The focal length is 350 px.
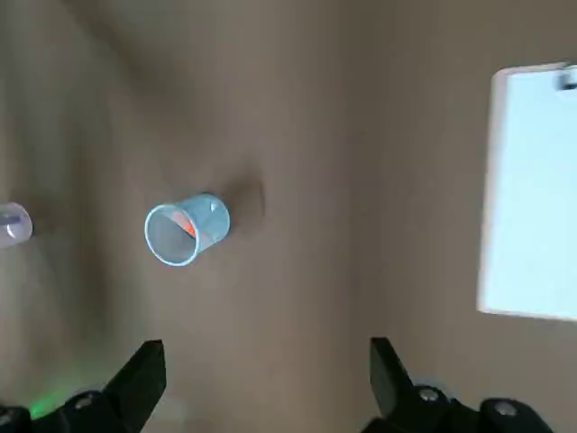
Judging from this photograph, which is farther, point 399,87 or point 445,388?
point 445,388

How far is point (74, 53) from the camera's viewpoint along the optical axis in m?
0.576

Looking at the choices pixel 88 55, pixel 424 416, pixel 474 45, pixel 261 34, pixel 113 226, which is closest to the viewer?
pixel 424 416

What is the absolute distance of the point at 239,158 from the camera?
52.9 cm

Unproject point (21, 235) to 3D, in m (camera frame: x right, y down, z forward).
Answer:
(-0.549, 0.036, 0.708)

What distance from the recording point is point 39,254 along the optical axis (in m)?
0.729

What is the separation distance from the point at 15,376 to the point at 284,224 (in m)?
0.848

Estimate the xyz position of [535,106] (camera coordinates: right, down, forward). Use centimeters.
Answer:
(28.1, -12.7, 39.6)

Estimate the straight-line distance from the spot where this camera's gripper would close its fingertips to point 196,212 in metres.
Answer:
0.357

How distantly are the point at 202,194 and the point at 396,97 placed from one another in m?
0.317

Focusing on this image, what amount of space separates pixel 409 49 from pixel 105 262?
2.072ft

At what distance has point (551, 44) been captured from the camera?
0.379 meters

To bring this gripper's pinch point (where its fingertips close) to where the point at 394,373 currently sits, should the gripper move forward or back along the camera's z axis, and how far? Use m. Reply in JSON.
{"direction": "back", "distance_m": 0.047}

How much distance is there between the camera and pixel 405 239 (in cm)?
48.1

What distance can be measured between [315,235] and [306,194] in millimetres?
64

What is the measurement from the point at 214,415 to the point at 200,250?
1.281 ft

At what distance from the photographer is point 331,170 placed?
0.490 metres

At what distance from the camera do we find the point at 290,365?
59.4cm

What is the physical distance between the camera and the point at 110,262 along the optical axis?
0.669 m

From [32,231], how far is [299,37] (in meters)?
0.662

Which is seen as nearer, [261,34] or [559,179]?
[559,179]

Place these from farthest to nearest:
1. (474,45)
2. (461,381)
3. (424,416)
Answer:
(461,381), (474,45), (424,416)

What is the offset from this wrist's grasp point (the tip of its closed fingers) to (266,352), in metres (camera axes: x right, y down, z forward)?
(-0.032, 0.178, 0.448)

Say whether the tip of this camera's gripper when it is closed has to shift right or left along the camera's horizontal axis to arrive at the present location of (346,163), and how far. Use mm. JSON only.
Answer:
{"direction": "right", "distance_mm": 87}

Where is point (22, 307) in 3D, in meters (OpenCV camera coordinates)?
(-0.612, 0.204, 0.792)

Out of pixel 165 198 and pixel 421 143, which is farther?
pixel 165 198

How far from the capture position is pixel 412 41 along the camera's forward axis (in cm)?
41.9
